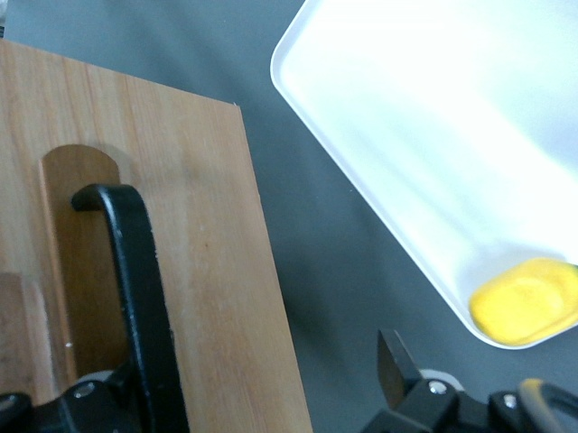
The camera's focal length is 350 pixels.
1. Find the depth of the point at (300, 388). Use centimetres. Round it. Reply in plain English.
I'd estimate 19 cm.
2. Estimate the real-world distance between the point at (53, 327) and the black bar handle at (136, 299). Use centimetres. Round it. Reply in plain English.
About 5 cm apart.
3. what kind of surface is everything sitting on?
A plain grey surface
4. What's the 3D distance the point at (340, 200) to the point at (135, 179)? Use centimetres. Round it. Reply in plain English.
Roughly 24 cm.
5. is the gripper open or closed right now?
It's open.
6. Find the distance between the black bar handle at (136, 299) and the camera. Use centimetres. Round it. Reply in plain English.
I'd say 11 cm.
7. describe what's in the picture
A light wooden panel with a curved black bar over it is on the left, a white tray holding a yellow object is on the right, and black gripper parts show along the bottom edge.
